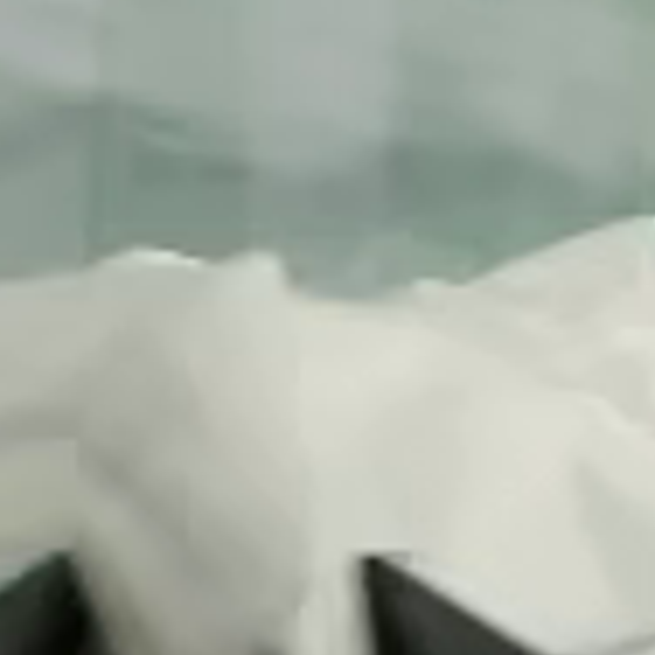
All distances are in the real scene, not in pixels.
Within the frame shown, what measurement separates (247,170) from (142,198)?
0.089ft

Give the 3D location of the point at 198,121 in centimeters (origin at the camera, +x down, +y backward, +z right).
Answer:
(-4.2, -34.0, -2.6)

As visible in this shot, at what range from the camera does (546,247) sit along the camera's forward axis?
16.05 inches

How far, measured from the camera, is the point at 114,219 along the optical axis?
12.88 inches

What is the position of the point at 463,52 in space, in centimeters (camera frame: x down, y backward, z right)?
(-6.3, -38.8, 3.1)

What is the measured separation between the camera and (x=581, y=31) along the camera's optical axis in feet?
1.357

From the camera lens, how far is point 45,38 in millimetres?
316

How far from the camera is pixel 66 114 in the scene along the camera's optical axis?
0.320 metres

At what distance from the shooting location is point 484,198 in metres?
0.394

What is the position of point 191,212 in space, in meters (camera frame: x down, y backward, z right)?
(-0.023, -0.339, -0.028)

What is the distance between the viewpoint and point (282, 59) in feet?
1.160

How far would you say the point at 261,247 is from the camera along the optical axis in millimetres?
350

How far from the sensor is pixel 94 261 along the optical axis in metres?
0.323
